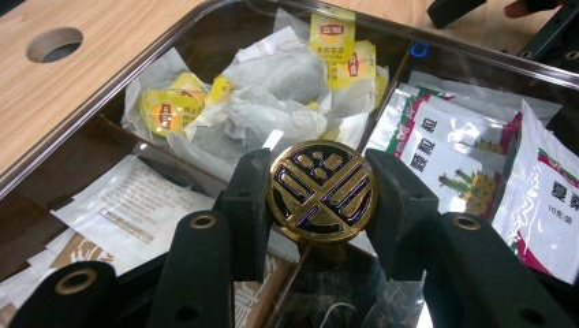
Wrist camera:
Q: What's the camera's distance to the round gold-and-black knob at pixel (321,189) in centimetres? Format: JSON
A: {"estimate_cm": 7.8}
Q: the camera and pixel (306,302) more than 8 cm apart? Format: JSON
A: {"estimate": true}
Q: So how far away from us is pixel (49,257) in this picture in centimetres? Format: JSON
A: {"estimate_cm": 14.7}
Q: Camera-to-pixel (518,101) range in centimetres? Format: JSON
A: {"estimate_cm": 16.1}
